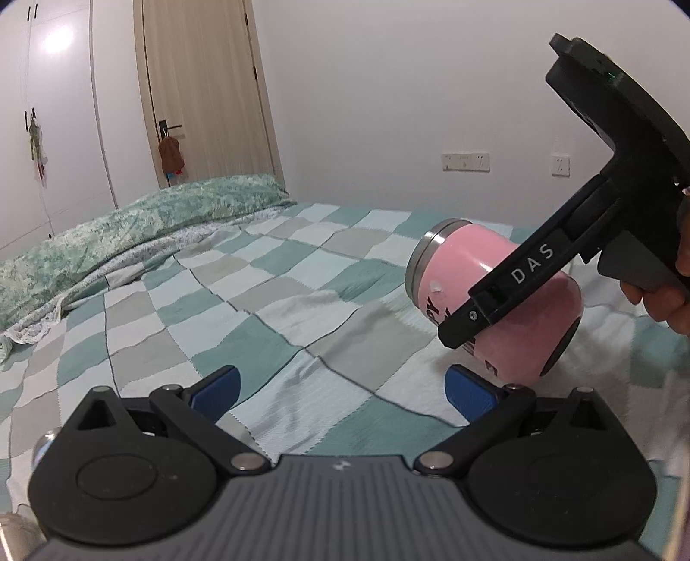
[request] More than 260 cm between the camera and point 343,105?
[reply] no
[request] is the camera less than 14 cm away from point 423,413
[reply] no
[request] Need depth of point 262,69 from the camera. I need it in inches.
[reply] 76.1 in
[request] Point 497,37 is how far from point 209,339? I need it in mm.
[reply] 1528 mm
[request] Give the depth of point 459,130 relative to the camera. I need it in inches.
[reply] 52.2 in
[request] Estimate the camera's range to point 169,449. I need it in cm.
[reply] 5.7 cm
